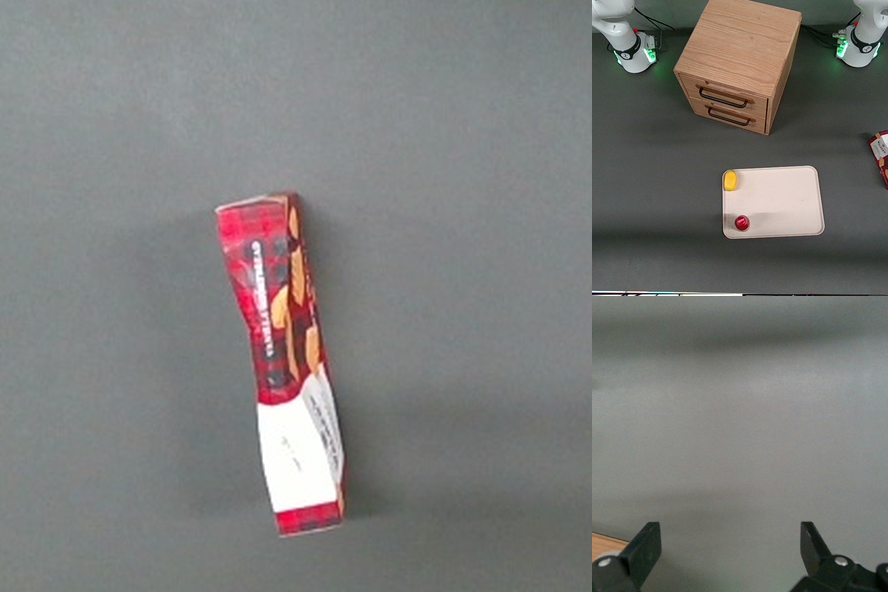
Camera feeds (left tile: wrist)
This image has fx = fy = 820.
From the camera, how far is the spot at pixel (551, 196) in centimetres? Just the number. 56.3
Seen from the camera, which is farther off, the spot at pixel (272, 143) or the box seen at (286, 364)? spot at pixel (272, 143)
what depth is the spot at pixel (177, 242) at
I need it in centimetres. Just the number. 57.7
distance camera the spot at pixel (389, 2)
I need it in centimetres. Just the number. 55.2
